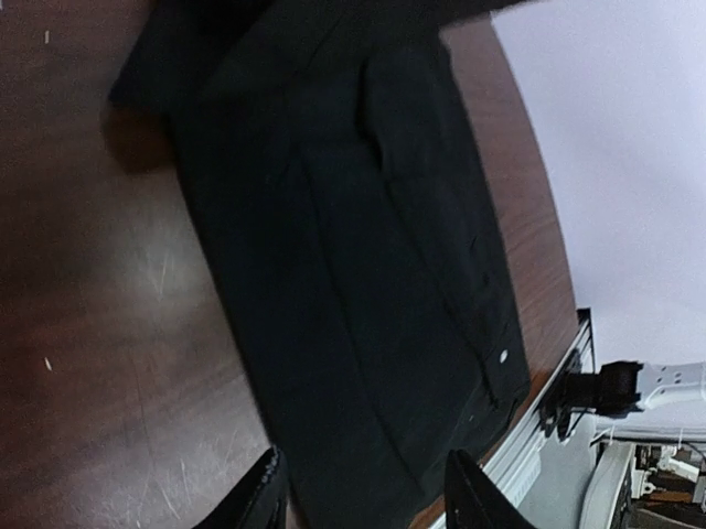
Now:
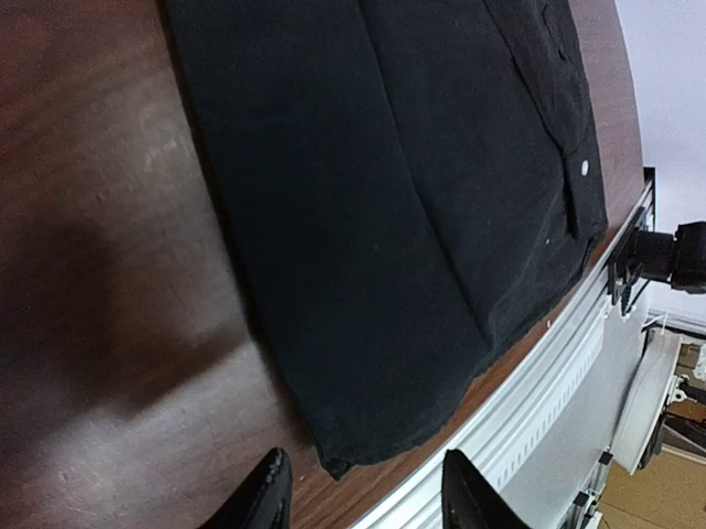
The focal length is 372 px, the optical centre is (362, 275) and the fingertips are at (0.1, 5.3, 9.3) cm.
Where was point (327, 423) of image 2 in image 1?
out of view
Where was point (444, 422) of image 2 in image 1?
out of view
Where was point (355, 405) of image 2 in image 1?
out of view
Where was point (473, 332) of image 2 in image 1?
[412, 487]
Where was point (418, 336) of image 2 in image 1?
[376, 496]
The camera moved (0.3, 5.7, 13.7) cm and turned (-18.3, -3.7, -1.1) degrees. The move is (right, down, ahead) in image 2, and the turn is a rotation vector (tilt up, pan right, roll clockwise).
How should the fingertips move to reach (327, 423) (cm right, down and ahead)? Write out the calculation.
Same point in image 1: out of view, so can't triangulate
Estimated depth ≈ 15.1 cm
Right of the camera ≈ -1.5 cm
Down from the camera ≈ 6.4 cm
Offset = (right, down, depth) - fingertips = (-1.5, 6.4, 15.1) - (0.1, 5.3, 9.3) = (-1.6, 1.1, 5.8) cm
Between the fingers? no
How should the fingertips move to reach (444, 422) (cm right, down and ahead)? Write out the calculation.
Same point in image 1: out of view, so can't triangulate
Estimated depth ≈ 19.2 cm
Right of the camera ≈ 4.5 cm
Down from the camera ≈ 8.1 cm
Offset = (right, down, depth) - fingertips = (4.5, 8.1, 19.2) - (0.1, 5.3, 9.3) = (4.4, 2.8, 9.9) cm
Between the fingers? no
